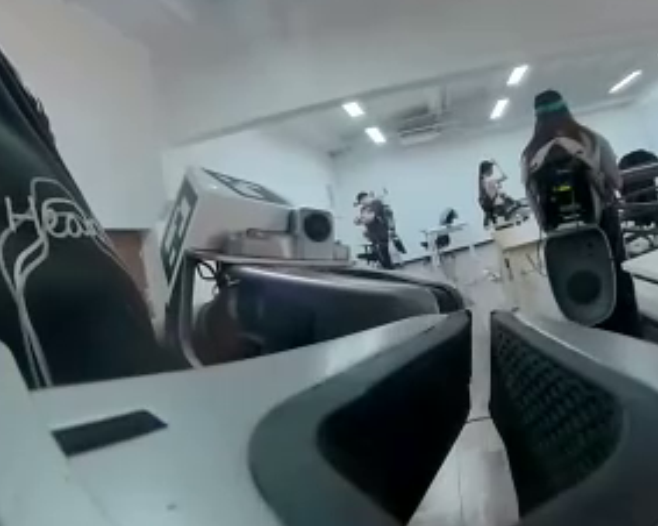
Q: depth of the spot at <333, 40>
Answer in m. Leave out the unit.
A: 2.597
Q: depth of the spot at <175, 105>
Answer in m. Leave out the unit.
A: 3.180
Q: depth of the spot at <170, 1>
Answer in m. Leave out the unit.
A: 2.597
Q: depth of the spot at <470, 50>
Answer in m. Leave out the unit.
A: 2.266
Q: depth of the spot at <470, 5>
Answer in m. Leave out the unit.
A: 2.166
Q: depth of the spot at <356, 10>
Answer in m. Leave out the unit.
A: 2.475
